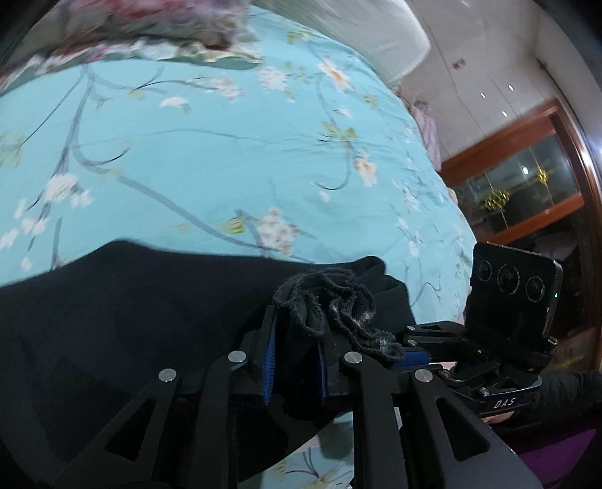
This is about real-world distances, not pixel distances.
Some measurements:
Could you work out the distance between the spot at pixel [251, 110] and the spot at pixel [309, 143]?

Around 8.1 cm

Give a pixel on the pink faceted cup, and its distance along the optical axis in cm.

I don't see any pink faceted cup in this image.

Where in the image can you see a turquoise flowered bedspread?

[225, 151]

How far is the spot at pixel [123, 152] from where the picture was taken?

Around 12.3 cm

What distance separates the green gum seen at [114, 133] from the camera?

I can't spot any green gum.

